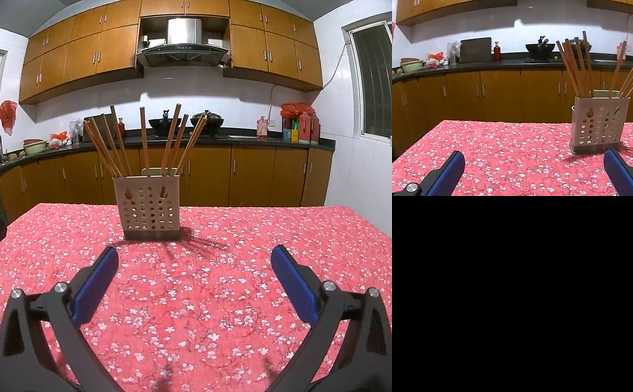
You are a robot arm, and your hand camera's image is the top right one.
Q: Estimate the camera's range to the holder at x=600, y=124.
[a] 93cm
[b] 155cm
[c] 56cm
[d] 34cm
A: d
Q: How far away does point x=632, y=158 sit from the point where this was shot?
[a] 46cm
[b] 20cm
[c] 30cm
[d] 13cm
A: c
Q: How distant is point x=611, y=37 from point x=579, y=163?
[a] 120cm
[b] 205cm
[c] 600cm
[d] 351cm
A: b
